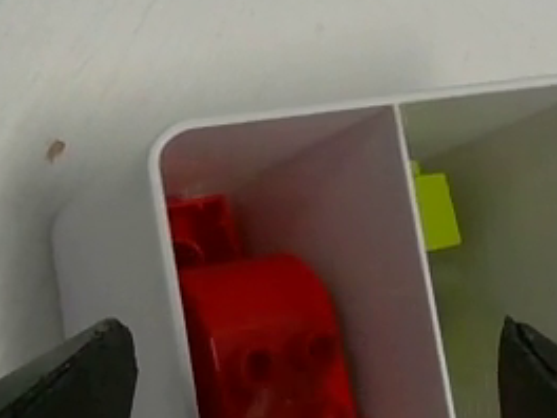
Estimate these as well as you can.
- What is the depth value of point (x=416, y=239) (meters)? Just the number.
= 0.171
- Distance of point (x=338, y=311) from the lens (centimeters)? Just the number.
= 19.4
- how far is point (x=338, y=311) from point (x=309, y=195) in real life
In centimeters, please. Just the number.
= 2.9
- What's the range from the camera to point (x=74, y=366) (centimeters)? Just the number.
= 12.3
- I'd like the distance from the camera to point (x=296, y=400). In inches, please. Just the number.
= 6.9
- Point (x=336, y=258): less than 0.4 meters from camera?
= yes
